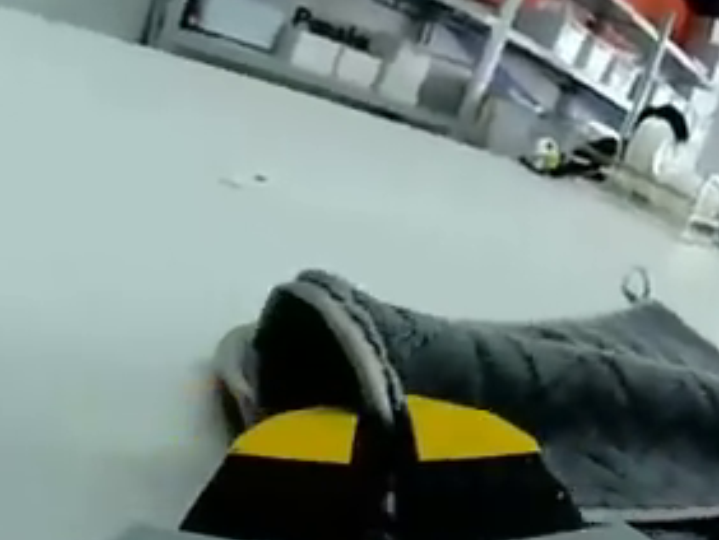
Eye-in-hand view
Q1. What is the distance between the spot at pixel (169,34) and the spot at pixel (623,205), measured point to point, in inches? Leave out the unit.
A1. 65.3

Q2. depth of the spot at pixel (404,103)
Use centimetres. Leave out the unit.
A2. 257.7

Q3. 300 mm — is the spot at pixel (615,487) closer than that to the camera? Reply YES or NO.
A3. YES

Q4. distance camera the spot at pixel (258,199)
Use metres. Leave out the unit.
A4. 0.359

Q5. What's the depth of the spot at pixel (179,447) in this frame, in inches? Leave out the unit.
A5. 5.7

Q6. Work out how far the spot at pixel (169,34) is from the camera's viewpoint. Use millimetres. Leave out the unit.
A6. 1791

